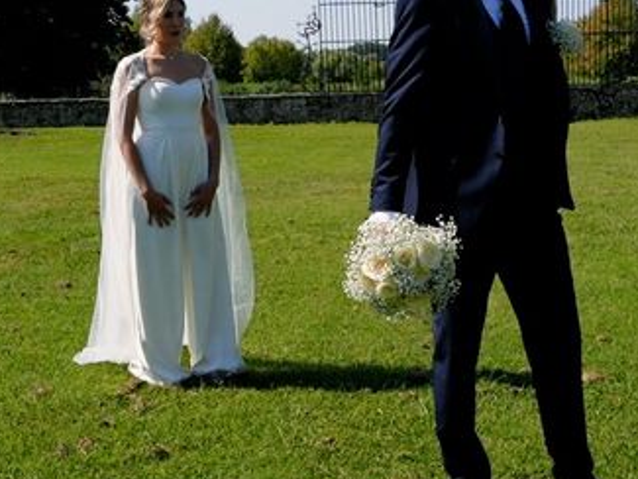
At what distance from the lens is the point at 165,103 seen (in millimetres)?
7678

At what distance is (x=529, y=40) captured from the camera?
15.7ft

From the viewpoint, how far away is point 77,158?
79.4 ft

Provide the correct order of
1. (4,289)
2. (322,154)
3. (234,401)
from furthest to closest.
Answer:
(322,154) → (4,289) → (234,401)

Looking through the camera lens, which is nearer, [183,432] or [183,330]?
[183,432]

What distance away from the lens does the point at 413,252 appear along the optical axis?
4.52 meters

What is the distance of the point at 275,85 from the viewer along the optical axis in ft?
128

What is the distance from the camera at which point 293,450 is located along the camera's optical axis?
6.08 meters

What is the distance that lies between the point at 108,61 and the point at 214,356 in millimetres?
41344

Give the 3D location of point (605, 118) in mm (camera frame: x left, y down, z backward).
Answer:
(-7930, -3344, -32609)

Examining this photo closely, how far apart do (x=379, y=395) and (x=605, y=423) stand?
1.35 meters

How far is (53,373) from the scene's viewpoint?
7663 mm

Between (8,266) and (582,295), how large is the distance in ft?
18.4

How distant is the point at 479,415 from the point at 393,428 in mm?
520

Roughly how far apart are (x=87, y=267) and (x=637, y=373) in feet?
20.0

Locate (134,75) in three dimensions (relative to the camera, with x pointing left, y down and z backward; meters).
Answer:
(1.20, -1.07, -7.62)

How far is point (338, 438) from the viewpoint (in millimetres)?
6231

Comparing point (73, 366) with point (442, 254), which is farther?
point (73, 366)

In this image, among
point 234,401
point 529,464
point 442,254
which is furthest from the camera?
point 234,401

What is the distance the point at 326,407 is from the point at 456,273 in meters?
2.26

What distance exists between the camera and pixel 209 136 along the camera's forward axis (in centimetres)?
780

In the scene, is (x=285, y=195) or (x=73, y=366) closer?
(x=73, y=366)

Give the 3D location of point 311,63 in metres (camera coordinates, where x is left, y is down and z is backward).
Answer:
(0.24, -5.43, -36.23)
